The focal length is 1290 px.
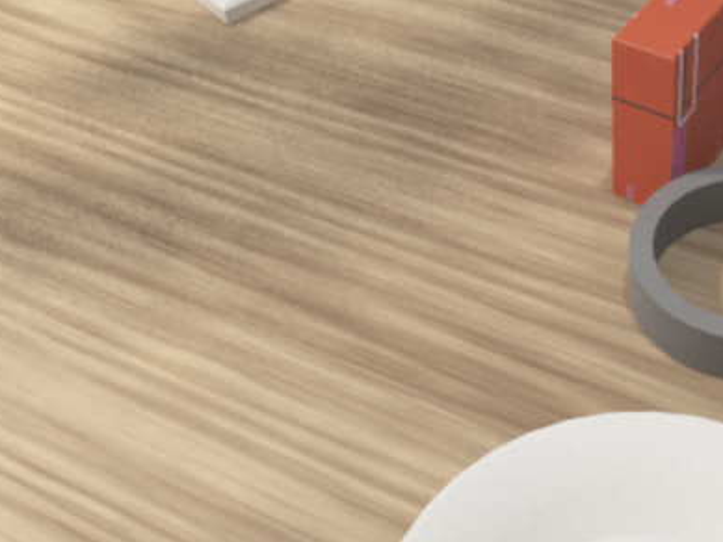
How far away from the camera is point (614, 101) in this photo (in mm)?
504

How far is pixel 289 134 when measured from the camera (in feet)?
1.97

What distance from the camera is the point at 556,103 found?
589mm

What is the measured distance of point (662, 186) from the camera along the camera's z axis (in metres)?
0.52

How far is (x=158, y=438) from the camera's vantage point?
48.9 centimetres

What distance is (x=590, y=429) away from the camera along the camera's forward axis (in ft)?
1.43

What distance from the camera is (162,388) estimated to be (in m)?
0.51
